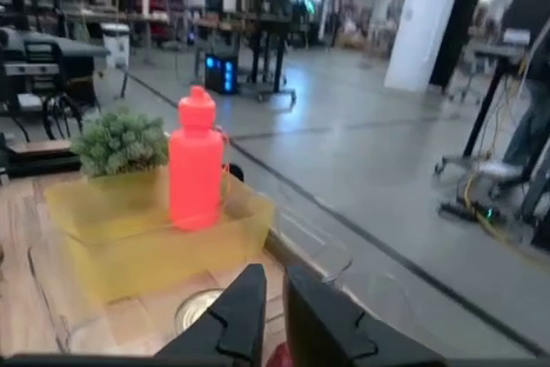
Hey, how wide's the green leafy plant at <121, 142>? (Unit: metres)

0.089 m

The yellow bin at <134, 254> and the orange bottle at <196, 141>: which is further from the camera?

the orange bottle

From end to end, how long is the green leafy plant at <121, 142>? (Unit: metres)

0.132 m

